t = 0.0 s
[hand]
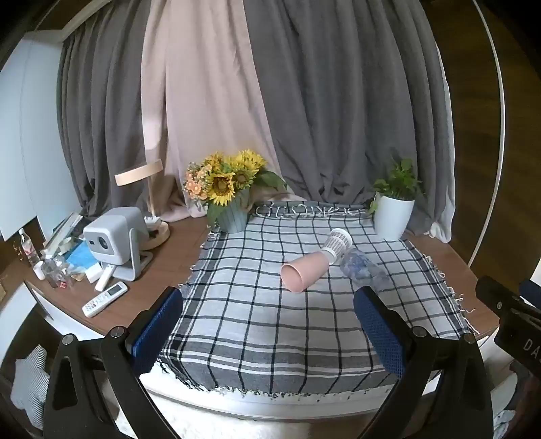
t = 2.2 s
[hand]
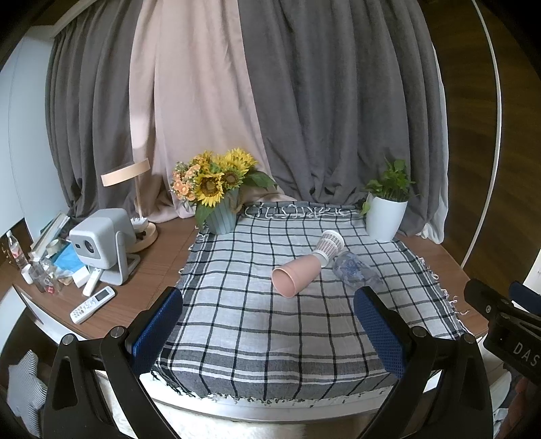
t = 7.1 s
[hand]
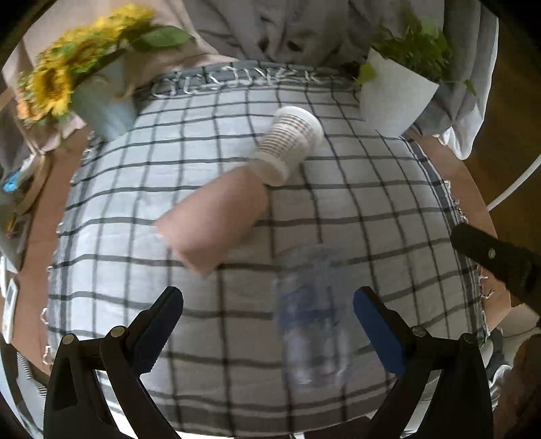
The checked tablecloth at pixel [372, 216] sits 251 millimetres from the camera.
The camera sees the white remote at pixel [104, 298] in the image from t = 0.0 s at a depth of 413 millimetres.
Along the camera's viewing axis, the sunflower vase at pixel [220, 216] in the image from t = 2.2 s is 658 millimetres out.
